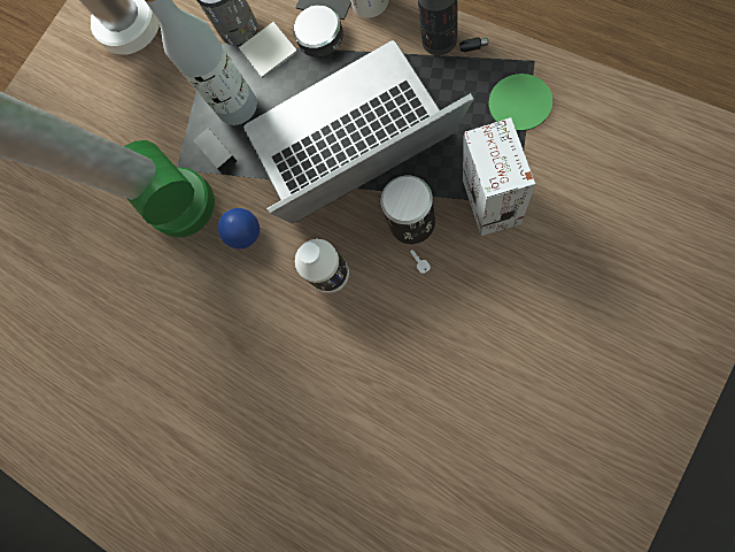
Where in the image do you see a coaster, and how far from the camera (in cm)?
[520,101], 89.4 cm

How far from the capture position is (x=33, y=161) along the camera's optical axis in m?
0.640

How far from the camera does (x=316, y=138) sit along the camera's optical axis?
3.046 ft

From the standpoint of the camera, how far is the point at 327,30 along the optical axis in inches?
37.25

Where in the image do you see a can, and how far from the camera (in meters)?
[318, 31], 0.949 meters

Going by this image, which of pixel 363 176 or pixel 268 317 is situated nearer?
pixel 363 176

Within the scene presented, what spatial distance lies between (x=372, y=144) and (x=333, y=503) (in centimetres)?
56.6

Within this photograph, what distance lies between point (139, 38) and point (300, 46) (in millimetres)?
312

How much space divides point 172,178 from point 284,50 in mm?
341

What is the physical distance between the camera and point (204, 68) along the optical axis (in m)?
0.817

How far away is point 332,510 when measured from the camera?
80.5cm

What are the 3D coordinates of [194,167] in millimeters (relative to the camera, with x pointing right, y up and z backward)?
(-306, 192, -969)

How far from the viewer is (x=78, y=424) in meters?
0.898

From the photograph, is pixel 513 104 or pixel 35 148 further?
pixel 513 104

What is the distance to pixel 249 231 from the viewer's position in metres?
0.869

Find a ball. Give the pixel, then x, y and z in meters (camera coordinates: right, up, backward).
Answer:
(238, 228), at (-0.203, 0.075, -0.860)

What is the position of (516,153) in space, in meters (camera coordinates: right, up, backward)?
(0.192, 0.158, -0.707)

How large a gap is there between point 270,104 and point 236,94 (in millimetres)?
82

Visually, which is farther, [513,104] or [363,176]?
[513,104]

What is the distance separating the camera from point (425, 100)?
2.995 ft

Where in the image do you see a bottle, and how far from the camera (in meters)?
[322,266], 0.777 meters
